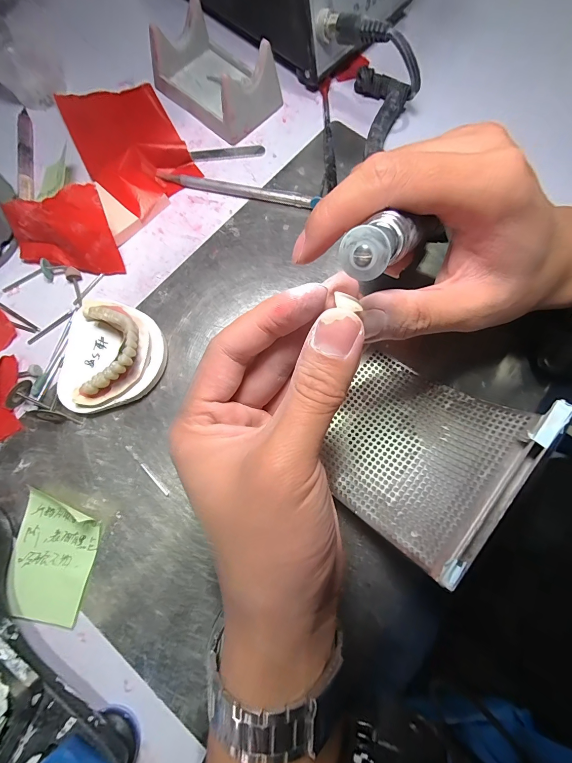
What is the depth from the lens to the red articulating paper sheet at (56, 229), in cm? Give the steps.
Edge pixels: (74, 183), (108, 275)
Actual size across the line of sight ~ 7.1 cm
Size in the image = sqrt((108 - 74)**2 + (275 - 183)**2) = 98 px
Focal length ~ 320 px
Distance from the camera = focal length * actual size / size in the image = 320 * 7.1 / 98 = 23.2 cm
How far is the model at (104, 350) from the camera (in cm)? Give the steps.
Edge pixels: (96, 300), (96, 413)
Actual size across the line of sight ~ 7.5 cm
Size in the image = 413 - 300 = 113 px
Distance from the camera = focal length * actual size / size in the image = 320 * 7.5 / 113 = 21.2 cm
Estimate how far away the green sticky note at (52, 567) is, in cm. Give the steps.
Edge pixels: (67, 505), (33, 622)
Actual size across the line of sight ~ 7.5 cm
Size in the image = sqrt((67 - 33)**2 + (622 - 505)**2) = 122 px
Distance from the camera = focal length * actual size / size in the image = 320 * 7.5 / 122 = 19.7 cm
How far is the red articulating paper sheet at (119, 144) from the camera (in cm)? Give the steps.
Edge pixels: (70, 94), (144, 220)
Actual size across the line of sight ~ 12.1 cm
Size in the image = sqrt((144 - 70)**2 + (220 - 94)**2) = 146 px
Distance from the camera = focal length * actual size / size in the image = 320 * 12.1 / 146 = 26.5 cm
